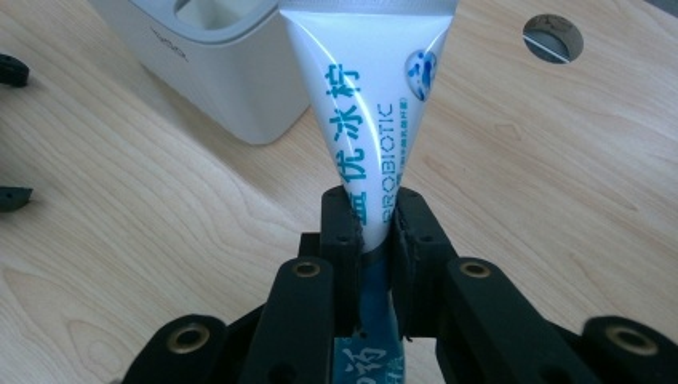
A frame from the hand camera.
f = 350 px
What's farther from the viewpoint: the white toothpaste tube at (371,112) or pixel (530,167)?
Pixel (530,167)
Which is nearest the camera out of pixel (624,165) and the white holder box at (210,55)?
The white holder box at (210,55)
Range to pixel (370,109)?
Approximately 7.8 centimetres
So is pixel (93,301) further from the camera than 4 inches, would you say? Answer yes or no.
Yes
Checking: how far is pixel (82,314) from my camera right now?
Approximately 21.3 centimetres
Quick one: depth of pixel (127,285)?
Approximately 21.9 centimetres
